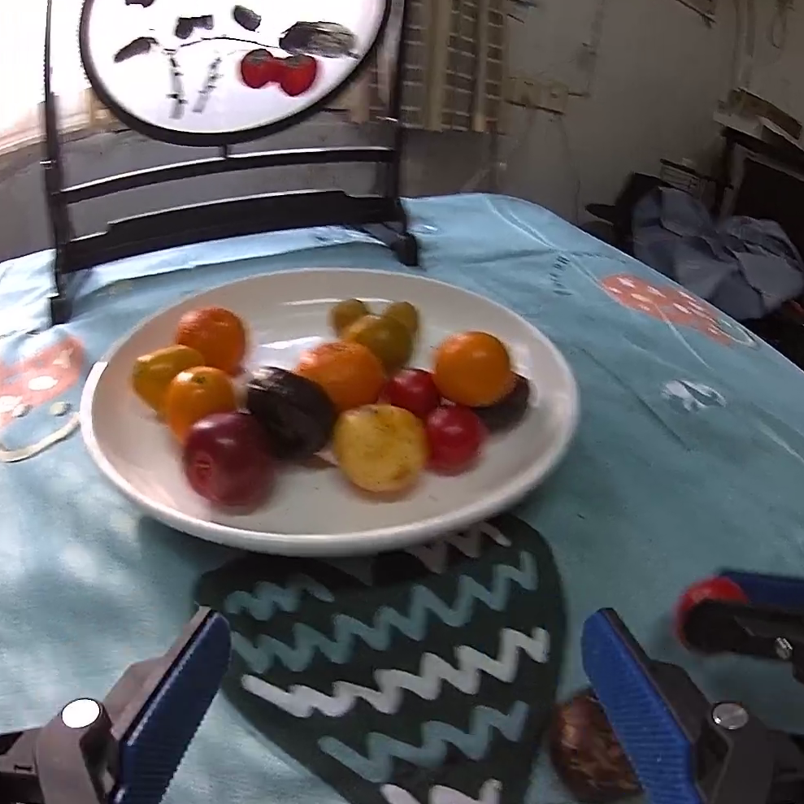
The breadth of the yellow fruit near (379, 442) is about 0.039 m.
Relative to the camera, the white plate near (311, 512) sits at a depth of 0.207 m.
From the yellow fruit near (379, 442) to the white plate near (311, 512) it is 0.042 m.
